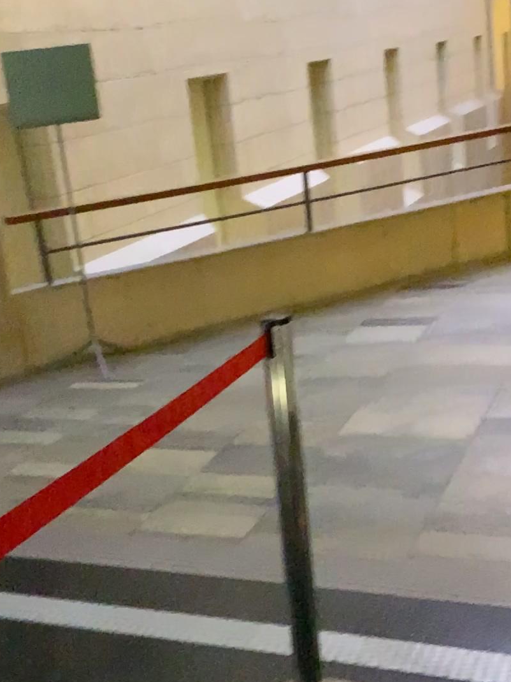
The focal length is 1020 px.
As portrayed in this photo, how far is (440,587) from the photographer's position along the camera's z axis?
309cm

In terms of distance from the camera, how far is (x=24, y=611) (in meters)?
3.16

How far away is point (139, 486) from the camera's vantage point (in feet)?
13.7

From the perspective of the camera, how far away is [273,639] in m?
2.90

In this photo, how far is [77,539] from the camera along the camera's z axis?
3.61 metres

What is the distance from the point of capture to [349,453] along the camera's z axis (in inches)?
167

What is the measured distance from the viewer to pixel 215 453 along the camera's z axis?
4.48 m

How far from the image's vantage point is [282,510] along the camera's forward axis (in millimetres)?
2271
